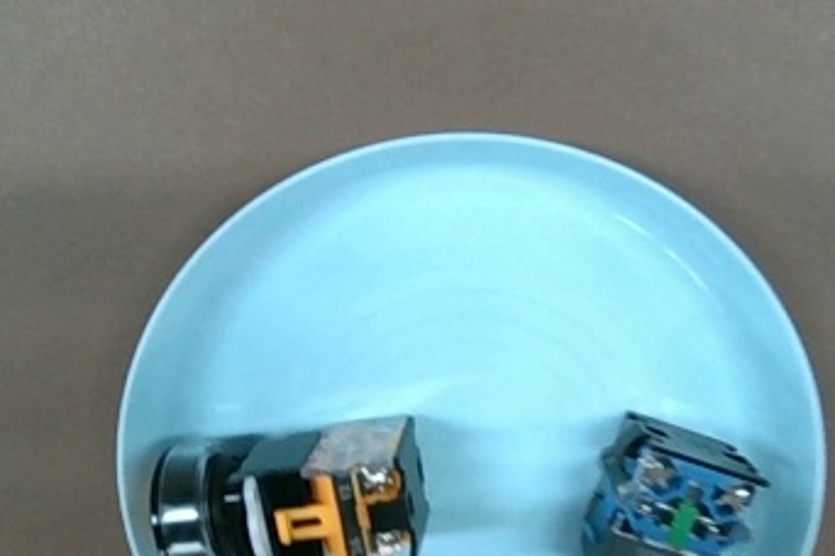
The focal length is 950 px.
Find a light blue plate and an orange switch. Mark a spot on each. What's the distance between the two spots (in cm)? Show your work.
Light blue plate: at (455, 281), depth ≈ 25.1 cm
Orange switch: at (303, 506), depth ≈ 23.5 cm
Gap across the image ≈ 6.9 cm
Depth gap = 25.1 - 23.5 = 1.6 cm
Distance = sqrt(gap across the image^2 + depth gap^2) = sqrt(6.9^2 + 1.6^2) = 7.1 cm
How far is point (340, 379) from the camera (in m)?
0.26
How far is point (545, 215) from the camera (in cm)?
24.4
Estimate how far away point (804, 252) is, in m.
0.25
